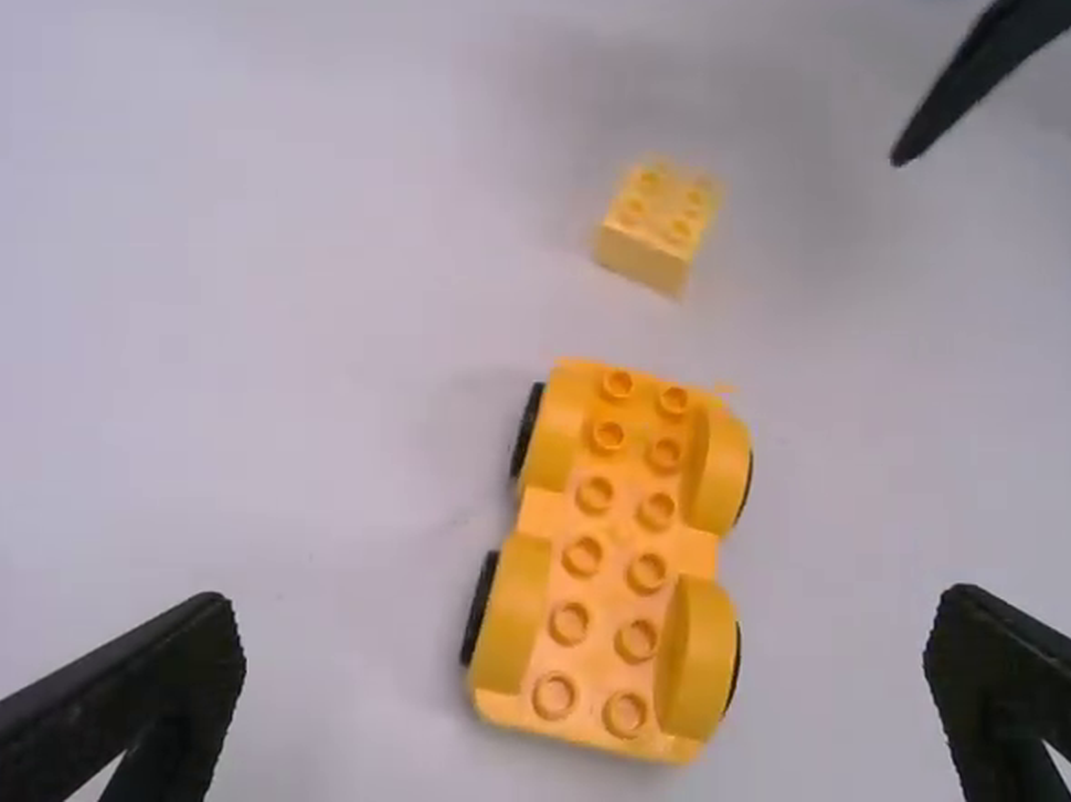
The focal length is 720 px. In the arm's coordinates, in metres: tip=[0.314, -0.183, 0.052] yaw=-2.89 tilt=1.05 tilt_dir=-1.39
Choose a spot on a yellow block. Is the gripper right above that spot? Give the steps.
Yellow block: at (607, 647)
Spot straight below the gripper: (542, 713)
Offset right in the image ≈ 0.015 m
Offset up in the image ≈ 0.015 m
Image right, in the arm's axes = (cos(yaw), sin(yaw)) = (cos(-2.89), sin(-2.89)) = (-0.969, -0.249)
Image up, in the arm's axes = (-sin(yaw), cos(yaw)) = (0.249, -0.969)
Move = offset right × image right + offset up × image up = 0.015 × (-0.969, -0.249) + 0.015 × (0.249, -0.969) = (-0.011, -0.018) m
Goal = tip + move = (0.314, -0.183) + (-0.011, -0.018) = (0.303, -0.201) m
Distance to move = √((-0.011)² + (-0.018)²) = 0.021 m
Lined up (within 0.02 m)? 0.021 ≥ 0.02, so no
